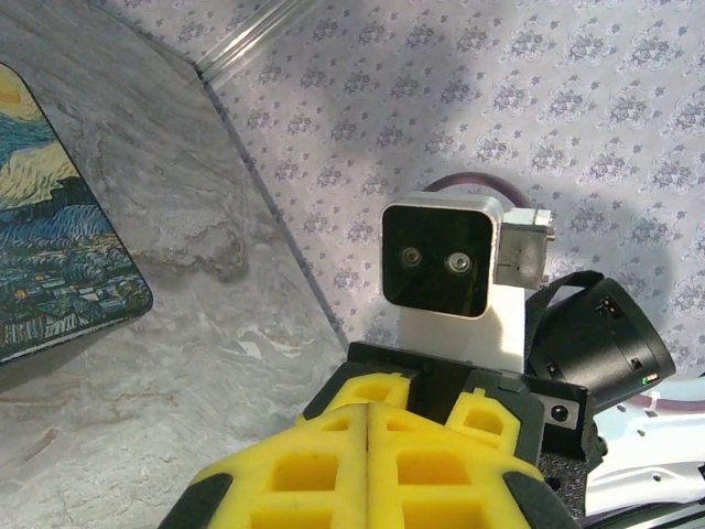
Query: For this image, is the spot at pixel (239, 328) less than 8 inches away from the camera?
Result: No.
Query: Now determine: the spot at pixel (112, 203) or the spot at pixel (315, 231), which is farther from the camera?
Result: The spot at pixel (315, 231).
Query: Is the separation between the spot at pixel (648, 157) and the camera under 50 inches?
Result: Yes.
